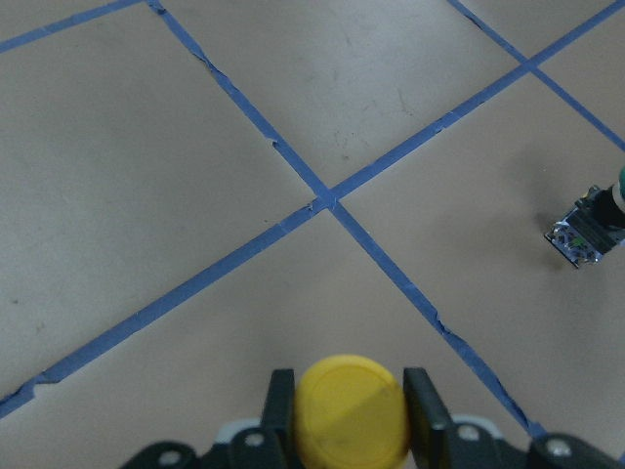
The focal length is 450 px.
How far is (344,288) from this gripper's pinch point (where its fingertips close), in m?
0.127

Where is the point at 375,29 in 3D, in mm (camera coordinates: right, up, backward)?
(53, 178, -395)

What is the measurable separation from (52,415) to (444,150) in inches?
11.95

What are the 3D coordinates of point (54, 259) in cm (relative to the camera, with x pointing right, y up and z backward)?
(-15.5, -1.5, -27.0)

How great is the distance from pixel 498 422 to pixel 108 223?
0.262m

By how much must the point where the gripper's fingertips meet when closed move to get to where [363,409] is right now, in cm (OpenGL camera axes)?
(0.3, 0.5, 2.3)

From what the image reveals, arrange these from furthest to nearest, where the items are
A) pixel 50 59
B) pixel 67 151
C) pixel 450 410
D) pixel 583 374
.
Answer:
1. pixel 50 59
2. pixel 67 151
3. pixel 583 374
4. pixel 450 410

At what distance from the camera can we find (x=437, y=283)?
29.5 cm

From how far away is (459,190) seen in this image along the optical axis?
331mm

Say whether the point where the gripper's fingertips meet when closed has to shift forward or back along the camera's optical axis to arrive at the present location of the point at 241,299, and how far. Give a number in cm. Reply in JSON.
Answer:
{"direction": "forward", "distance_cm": 11.4}

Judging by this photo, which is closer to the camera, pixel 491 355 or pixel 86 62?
pixel 491 355

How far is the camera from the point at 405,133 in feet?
1.140

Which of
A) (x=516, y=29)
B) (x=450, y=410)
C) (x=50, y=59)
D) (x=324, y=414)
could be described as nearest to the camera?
(x=324, y=414)

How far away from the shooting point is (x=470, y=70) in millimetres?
388

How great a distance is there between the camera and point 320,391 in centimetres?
14.1

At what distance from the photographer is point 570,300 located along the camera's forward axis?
0.302 m

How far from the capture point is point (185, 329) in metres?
0.262

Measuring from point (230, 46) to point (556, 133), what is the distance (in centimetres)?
27.2

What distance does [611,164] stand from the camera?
14.23 inches

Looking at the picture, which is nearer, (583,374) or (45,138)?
(583,374)

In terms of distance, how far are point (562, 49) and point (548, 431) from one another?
33.7 cm

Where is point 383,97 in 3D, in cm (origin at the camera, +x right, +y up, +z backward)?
(5.5, 10.9, -36.1)

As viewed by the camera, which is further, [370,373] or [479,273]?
[479,273]

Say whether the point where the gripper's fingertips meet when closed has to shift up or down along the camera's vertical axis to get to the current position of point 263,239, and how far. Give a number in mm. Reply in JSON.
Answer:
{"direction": "up", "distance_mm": 54}

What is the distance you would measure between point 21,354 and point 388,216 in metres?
0.233

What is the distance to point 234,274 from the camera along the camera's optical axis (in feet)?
0.919

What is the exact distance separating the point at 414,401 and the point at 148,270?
19.1cm
